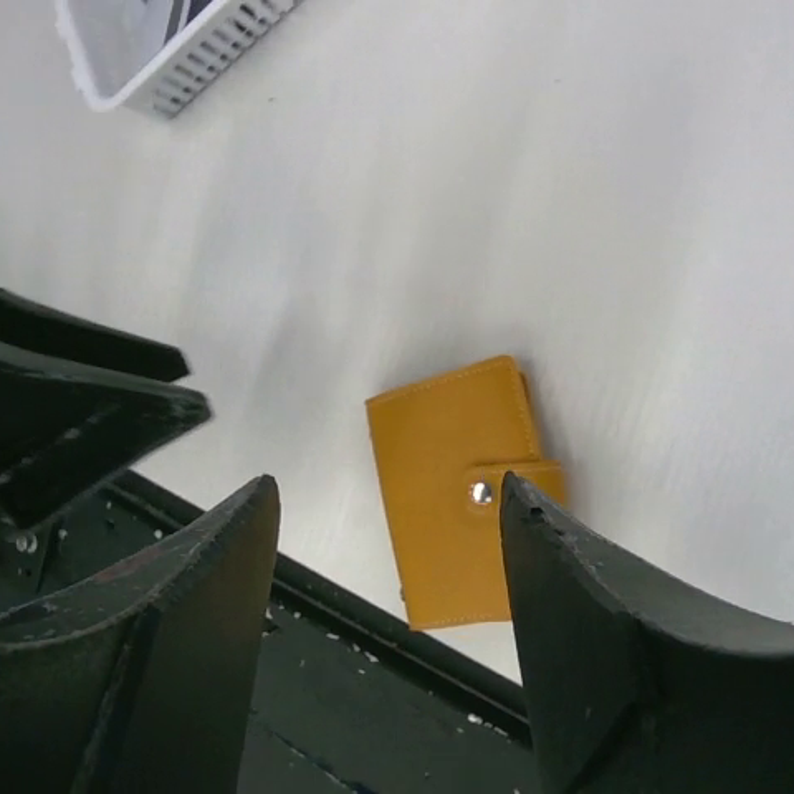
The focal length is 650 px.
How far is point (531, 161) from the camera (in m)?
0.28
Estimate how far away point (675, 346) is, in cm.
24.9
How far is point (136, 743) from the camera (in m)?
0.07
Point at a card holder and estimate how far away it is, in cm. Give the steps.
Position in the image: (450, 430)
Edge pixels: (449, 372), (500, 618)
Size in pixels = √((500 - 449)² + (618 - 372)²) = 251 px
Physical size ≈ 10.3 cm
Depth = focal length × physical size / size in pixels = 650 × 10.3 / 251 = 26.7 cm
